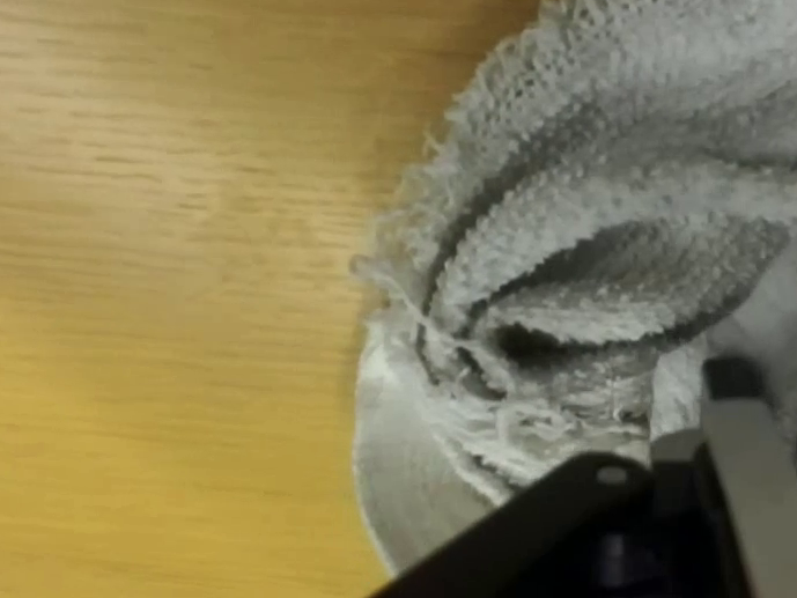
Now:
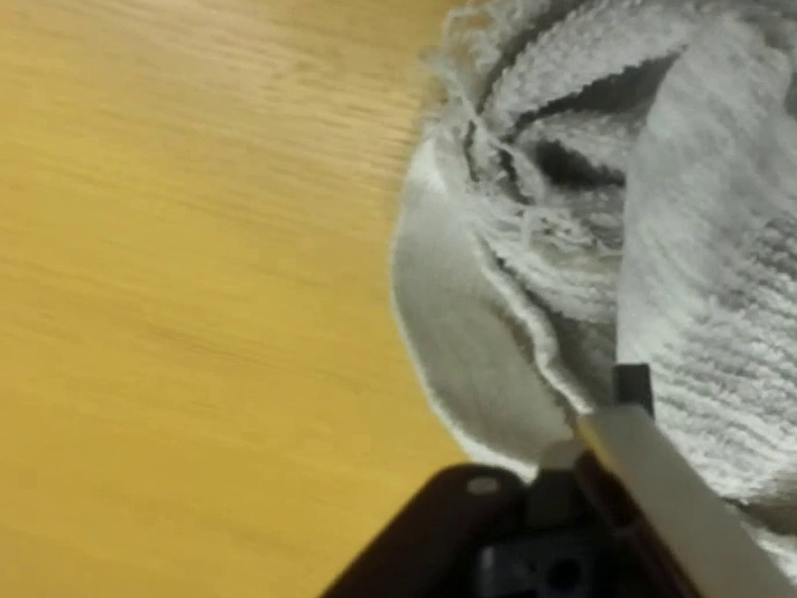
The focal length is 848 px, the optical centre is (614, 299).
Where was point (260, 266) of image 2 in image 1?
[214, 484]
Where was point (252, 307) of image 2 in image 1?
[212, 526]
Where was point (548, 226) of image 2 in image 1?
[525, 417]
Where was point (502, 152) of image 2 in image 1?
[459, 348]
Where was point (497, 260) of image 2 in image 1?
[474, 459]
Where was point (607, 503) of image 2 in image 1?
on the gripper
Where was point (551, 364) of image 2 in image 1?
hidden
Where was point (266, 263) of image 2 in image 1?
[219, 480]
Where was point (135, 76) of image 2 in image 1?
[44, 316]
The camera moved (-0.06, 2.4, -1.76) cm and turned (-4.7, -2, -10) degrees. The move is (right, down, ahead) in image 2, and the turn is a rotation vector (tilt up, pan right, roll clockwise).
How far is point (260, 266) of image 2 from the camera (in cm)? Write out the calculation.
In image 1: (214, 484)
Lens distortion: small
With the camera's turn undone = (214, 484) rotated by (4.7, 2, 10) degrees = (234, 343)
Disparity in y = 343 − 266 = 77 px
Pixels from centre = 343 − 299 = 44 px
Depth = (focal length × move down − pixels from centre × move ahead) ÷ disparity = (848 × 2.4 − 44 × (-1.76)) ÷ 77 = (2035.2 − (-77.44)) ÷ 77 = 2112.64 ÷ 77 = 27.4 cm
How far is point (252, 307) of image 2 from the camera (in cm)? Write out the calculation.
In image 1: (212, 526)
Lens distortion: small
With the camera's turn undone = (212, 526) rotated by (4.7, 2, 10) degrees = (227, 382)
Disparity in y = 382 − 307 = 75 px
Pixels from centre = 382 − 299 = 83 px
Depth = (focal length × move down − pixels from centre × move ahead) ÷ disparity = (848 × 2.4 − 83 × (-1.76)) ÷ 75 = (2035.2 − (-146.08)) ÷ 75 = 2181.28 ÷ 75 = 29.1 cm
